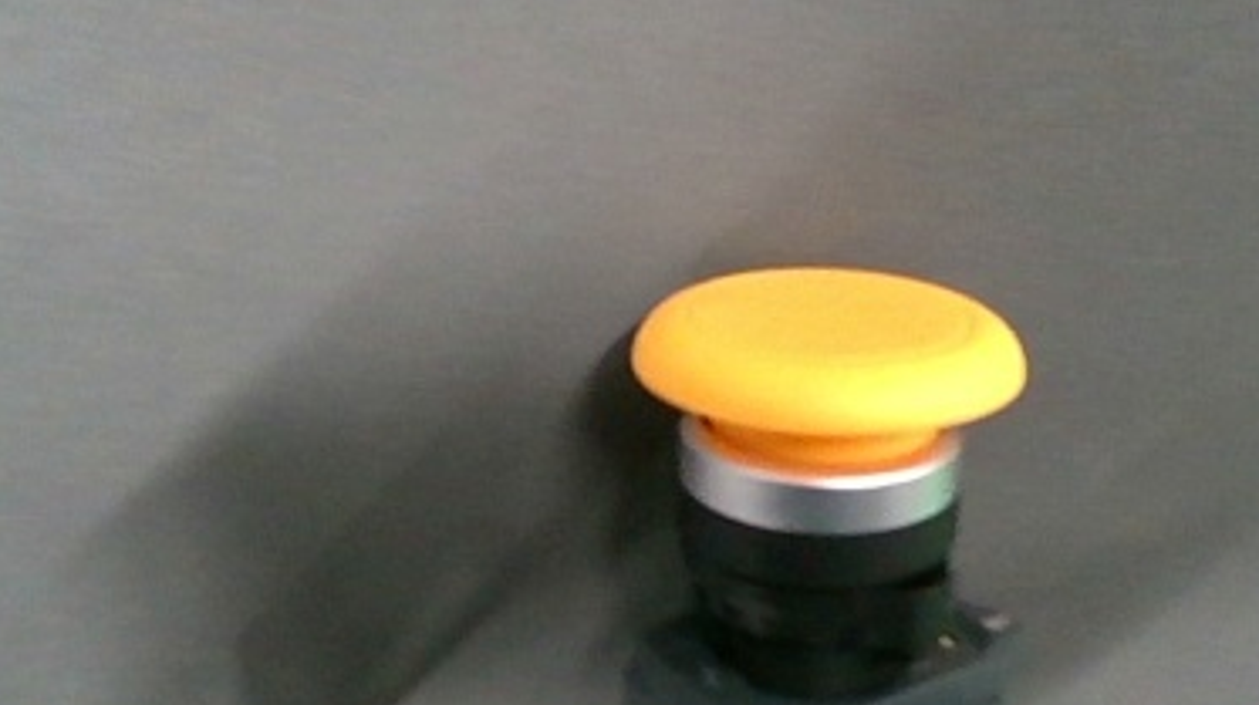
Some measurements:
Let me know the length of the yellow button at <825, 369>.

Along its longest axis, the yellow button at <825, 369> measures 3.8 centimeters.

